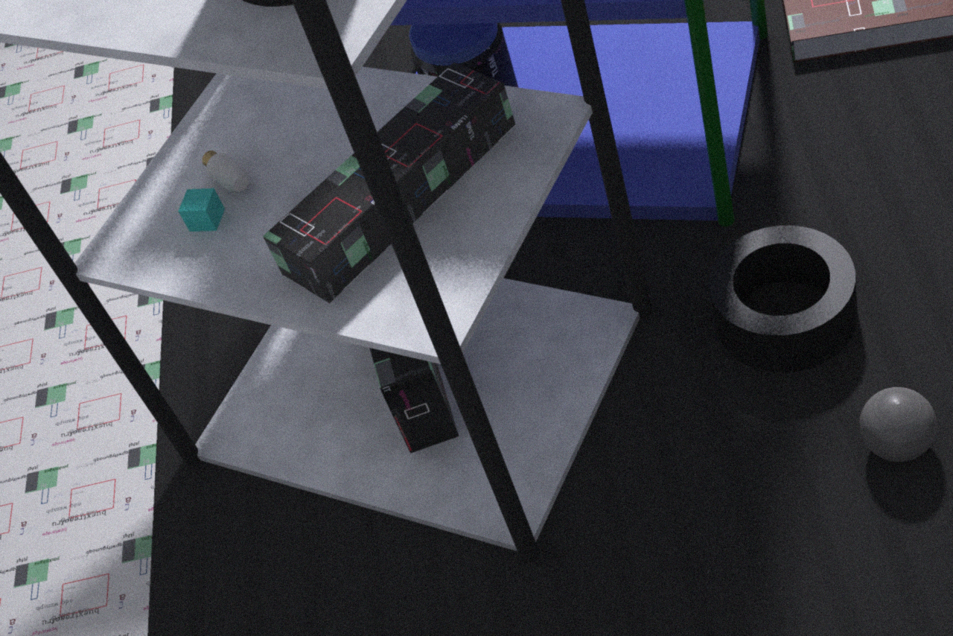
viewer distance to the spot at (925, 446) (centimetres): 104.3
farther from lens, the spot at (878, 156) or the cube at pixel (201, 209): spot at (878, 156)
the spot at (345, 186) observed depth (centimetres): 97.8
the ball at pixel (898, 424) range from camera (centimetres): 103.4
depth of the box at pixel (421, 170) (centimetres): 98.2
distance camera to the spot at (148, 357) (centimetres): 236.0
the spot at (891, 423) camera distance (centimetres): 103.6
